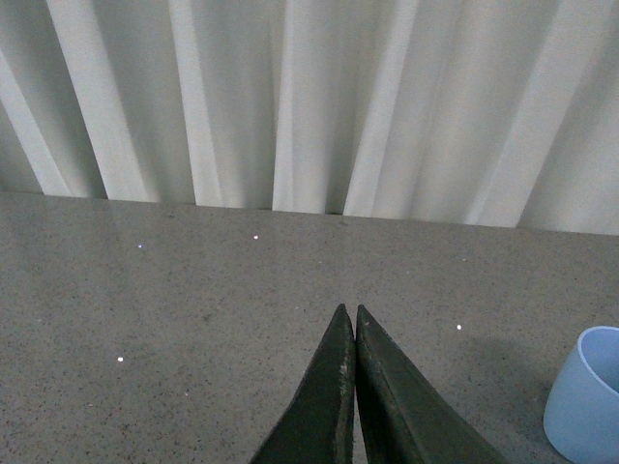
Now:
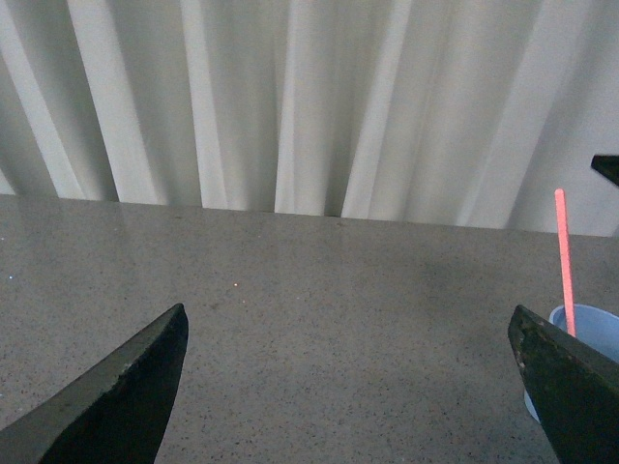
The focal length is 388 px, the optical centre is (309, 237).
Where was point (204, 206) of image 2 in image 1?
[198, 203]
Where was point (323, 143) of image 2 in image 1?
[324, 138]
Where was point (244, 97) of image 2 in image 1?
[238, 87]
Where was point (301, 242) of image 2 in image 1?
[300, 243]
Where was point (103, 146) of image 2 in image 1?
[88, 140]
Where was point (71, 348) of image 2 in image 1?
[50, 367]
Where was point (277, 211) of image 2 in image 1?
[275, 208]
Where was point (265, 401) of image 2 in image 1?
[260, 429]
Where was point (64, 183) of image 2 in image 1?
[48, 179]
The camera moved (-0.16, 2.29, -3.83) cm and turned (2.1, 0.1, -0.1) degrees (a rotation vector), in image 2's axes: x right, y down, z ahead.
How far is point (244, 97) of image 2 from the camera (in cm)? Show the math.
Same point in image 1: (238, 87)
Lens distortion: small
Without the rotation = (238, 87) rotated by (-2.1, -0.1, 0.1) degrees = (238, 103)
Parallax in x = 238 - 244 = -6 px, too small to triangulate
Estimated depth: about 59.3 cm
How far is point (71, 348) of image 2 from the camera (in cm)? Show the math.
Same point in image 1: (50, 367)
Lens distortion: small
Without the rotation = (50, 367) rotated by (-2.1, -0.1, 0.1) degrees = (45, 383)
Parallax in y = 383 - 348 = 35 px
Pixels from centre = 383 - 237 = 146 px
Depth = (focal length * move down - pixels from centre * move ahead) / parallax = (388 * 2.29 - 146 * (-3.83)) / 35 = (888.52 - (-559.18)) / 35 = 1447.7 / 35 = 41.4 cm
